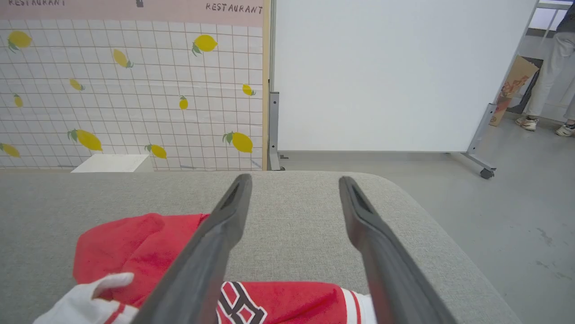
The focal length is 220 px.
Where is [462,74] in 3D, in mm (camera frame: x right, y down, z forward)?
(853, -421, 1050)

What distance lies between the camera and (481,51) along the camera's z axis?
100.5 cm

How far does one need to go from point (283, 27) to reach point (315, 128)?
0.464 meters

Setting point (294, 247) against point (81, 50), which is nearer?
point (294, 247)

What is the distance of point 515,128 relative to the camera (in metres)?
2.028

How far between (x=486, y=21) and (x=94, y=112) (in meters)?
1.664

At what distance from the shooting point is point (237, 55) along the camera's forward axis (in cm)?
74.5

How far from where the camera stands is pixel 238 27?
2.316 feet

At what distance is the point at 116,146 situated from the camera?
0.859 meters

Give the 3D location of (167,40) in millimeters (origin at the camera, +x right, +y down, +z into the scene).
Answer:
(-387, -387, 702)

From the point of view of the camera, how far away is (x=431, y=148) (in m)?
1.252

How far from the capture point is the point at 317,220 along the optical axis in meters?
0.317

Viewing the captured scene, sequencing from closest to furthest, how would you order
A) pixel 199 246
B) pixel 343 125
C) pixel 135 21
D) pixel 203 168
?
pixel 199 246, pixel 135 21, pixel 203 168, pixel 343 125

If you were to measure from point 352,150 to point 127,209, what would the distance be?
108.5 centimetres

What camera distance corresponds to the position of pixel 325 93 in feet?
3.391

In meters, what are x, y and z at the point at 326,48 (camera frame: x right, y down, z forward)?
(0.166, -0.475, 0.937)

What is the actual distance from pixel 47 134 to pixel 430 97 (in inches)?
65.93

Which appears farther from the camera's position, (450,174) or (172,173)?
(450,174)

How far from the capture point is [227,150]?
3.009 feet

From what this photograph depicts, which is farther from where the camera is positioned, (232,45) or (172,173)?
(232,45)

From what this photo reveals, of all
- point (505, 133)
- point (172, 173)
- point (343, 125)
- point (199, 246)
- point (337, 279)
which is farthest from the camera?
point (505, 133)

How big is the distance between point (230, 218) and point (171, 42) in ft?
2.715

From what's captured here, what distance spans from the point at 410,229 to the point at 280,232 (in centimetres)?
20.1
